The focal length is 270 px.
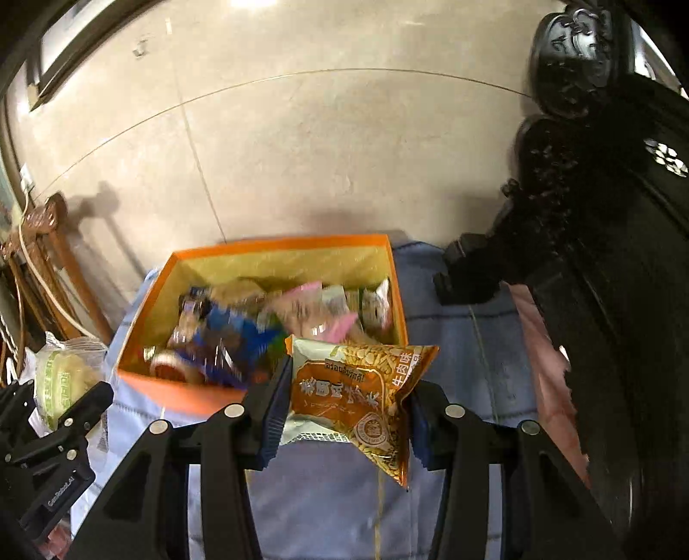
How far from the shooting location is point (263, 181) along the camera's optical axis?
1.192 ft

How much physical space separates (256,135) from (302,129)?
65 millimetres

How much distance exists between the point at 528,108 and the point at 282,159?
0.371m

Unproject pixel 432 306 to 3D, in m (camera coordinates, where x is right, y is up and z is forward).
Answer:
(0.130, -0.020, 0.390)

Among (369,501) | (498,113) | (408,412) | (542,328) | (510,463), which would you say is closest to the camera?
(510,463)

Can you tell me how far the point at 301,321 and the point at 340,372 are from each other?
0.179 metres

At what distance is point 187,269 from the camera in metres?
0.373

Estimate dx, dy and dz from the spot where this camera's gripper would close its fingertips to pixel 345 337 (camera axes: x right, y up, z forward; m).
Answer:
(-0.002, -0.011, 0.148)

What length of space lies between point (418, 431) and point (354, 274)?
32.5cm

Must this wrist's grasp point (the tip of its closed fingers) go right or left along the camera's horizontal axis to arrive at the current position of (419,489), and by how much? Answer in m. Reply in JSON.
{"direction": "right", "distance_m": 0.078}

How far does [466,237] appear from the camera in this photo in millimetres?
333

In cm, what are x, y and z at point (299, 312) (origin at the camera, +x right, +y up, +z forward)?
(-5.1, -2.2, 28.6)

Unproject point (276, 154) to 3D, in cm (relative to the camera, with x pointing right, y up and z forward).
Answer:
(-9.9, 19.7, 33.1)

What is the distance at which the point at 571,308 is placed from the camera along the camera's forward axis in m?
0.271

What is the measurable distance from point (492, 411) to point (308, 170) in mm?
412

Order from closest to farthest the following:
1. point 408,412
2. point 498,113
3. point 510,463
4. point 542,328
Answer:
1. point 510,463
2. point 408,412
3. point 498,113
4. point 542,328

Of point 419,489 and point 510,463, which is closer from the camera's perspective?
point 510,463

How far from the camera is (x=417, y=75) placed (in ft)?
0.787

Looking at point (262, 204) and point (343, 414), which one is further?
point (262, 204)

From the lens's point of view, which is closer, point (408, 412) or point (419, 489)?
point (408, 412)

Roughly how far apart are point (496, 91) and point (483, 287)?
29.6 centimetres

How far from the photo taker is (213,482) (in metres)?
0.048

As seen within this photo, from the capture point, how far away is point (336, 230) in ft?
1.406

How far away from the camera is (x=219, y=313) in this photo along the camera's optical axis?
0.887 ft

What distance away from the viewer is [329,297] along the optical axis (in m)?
0.323

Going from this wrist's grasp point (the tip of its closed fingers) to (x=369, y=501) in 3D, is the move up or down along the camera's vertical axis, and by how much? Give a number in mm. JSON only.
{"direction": "down", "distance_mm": 186}

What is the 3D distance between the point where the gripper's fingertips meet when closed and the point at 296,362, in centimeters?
3.0
